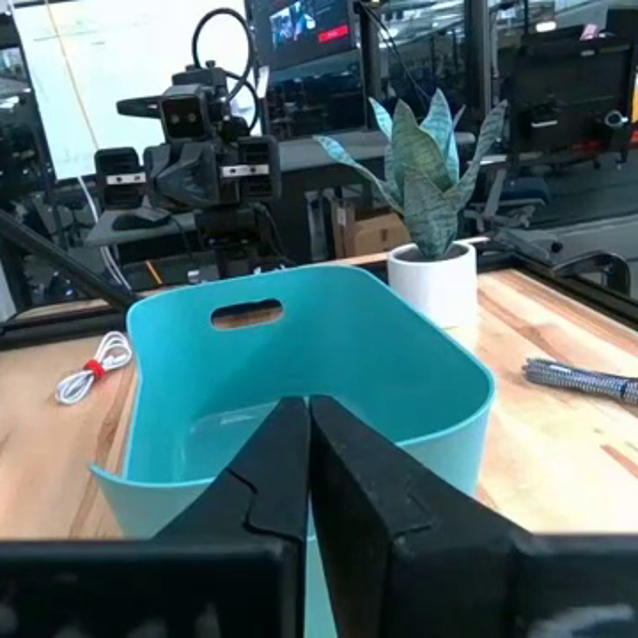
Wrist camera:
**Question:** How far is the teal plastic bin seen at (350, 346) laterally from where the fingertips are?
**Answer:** right: 6cm

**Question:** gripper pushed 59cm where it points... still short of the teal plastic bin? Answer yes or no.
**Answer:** no

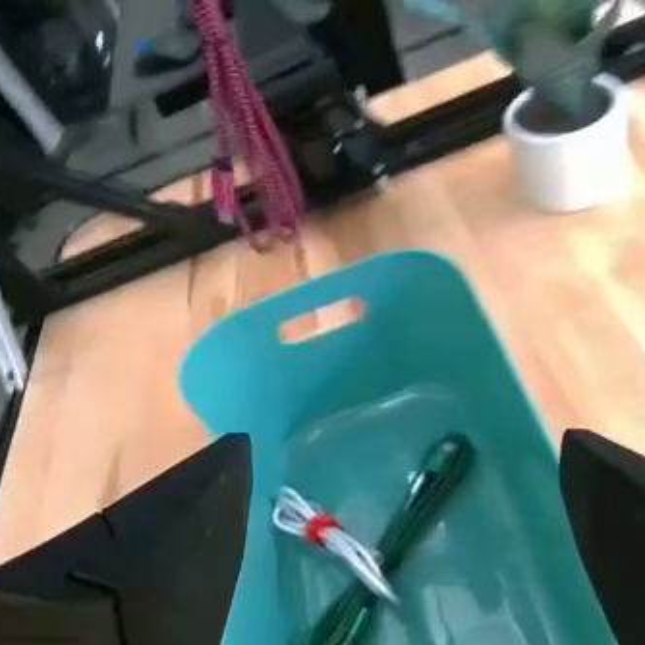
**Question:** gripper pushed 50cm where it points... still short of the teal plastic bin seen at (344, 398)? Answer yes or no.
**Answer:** no

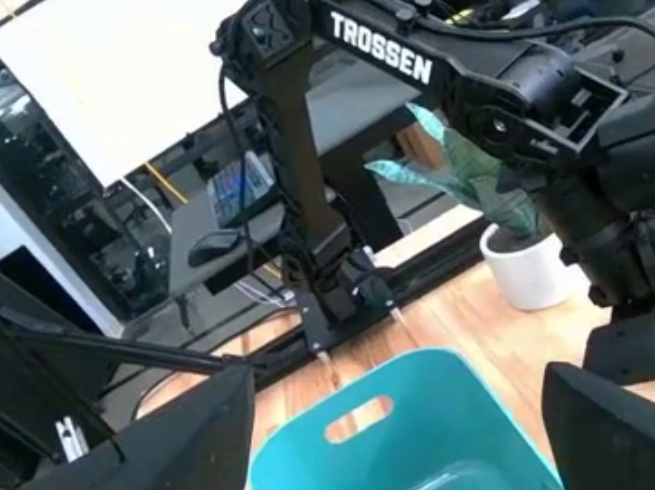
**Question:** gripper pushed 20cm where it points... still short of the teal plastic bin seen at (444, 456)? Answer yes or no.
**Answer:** yes

